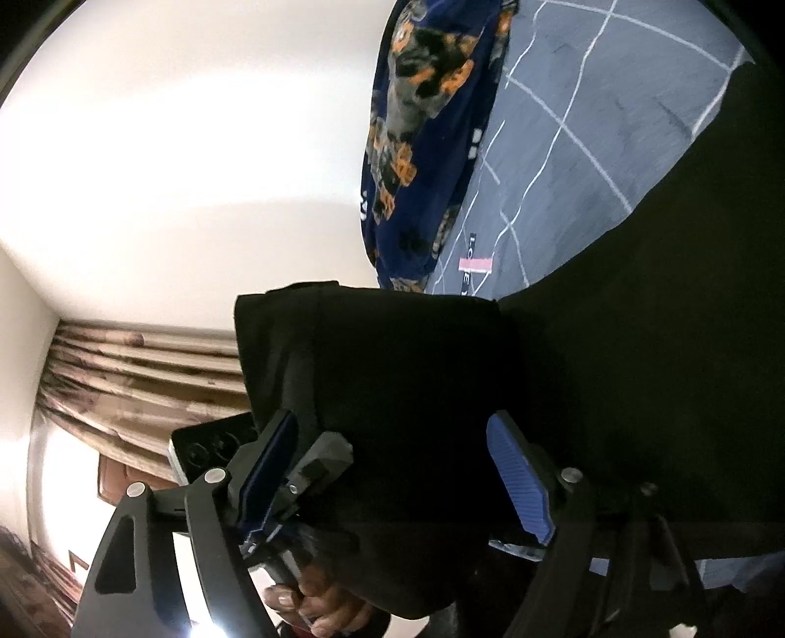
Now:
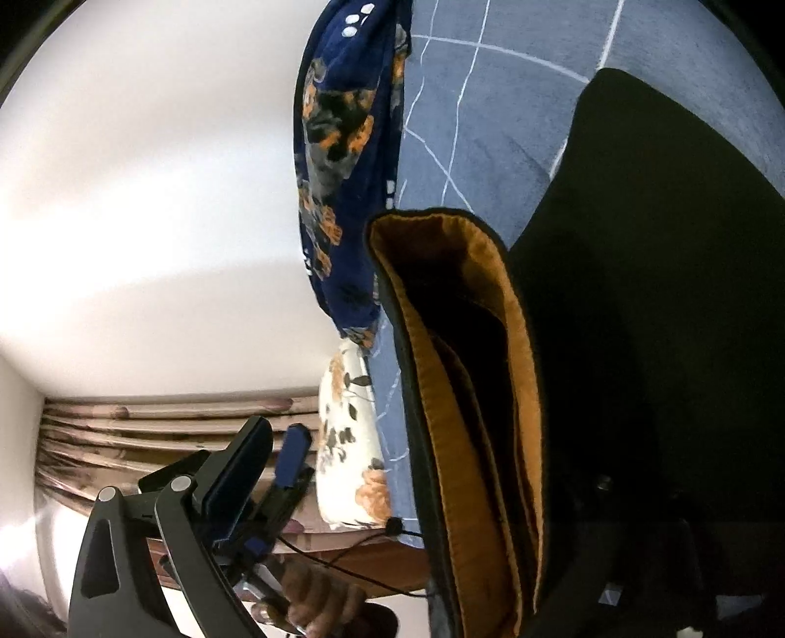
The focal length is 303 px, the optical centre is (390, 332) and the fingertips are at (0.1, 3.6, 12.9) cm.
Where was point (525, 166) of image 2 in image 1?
[665, 120]
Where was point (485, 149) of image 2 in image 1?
[616, 100]
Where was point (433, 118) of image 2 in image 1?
[548, 68]
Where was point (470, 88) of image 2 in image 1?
[599, 46]
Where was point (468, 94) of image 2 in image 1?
[598, 51]
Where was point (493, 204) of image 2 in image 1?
[621, 152]
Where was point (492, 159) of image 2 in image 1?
[625, 109]
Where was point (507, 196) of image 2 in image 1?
[640, 145]
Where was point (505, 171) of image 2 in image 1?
[640, 121]
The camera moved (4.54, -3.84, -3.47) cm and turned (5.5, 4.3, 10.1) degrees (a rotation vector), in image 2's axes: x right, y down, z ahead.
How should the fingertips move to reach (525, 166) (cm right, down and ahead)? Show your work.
Match in image 1: (665, 120)
Lens distortion: too large to triangulate
Depth ≈ 13.0 cm
Right of the camera ≈ 7.1 cm
Down from the camera ≈ -8.7 cm
Offset = (right, down, depth) - fingertips = (7.1, -8.7, 13.0) - (0.1, 3.6, 12.9) = (7.0, -12.3, 0.1) cm
Is that point where the fingertips would close? no
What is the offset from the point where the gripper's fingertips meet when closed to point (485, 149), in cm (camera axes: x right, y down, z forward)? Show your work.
Match in image 1: (616, 100)
Lens distortion: too large to triangulate
Depth ≈ 16.4 cm
Right of the camera ≈ 6.2 cm
Down from the camera ≈ -11.9 cm
Offset = (right, down, depth) - fingertips = (6.2, -11.9, 16.4) - (0.1, 3.6, 12.9) = (6.1, -15.5, 3.5) cm
Is that point where the fingertips would close? no
